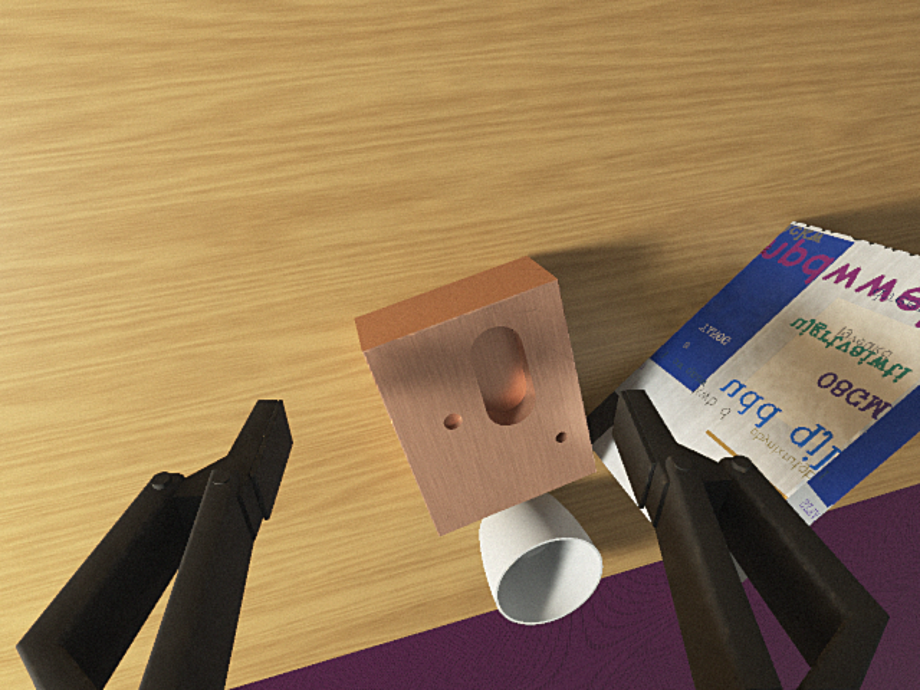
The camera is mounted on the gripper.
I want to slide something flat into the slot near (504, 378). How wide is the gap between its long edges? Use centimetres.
2
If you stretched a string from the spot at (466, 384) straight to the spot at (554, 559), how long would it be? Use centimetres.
14
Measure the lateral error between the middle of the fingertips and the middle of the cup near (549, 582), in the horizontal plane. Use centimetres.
13
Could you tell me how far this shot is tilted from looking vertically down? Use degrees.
29
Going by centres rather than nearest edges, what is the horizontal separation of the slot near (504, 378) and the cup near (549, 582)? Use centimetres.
11
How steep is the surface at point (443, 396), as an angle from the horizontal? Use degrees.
0
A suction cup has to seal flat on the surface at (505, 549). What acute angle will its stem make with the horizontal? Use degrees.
2
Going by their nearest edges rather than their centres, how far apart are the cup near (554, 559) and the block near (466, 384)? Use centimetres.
2
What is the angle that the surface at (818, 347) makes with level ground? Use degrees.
90
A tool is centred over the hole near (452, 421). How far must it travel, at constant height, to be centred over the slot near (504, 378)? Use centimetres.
3
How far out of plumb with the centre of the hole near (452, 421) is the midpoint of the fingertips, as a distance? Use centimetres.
3
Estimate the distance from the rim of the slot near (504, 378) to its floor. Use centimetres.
1
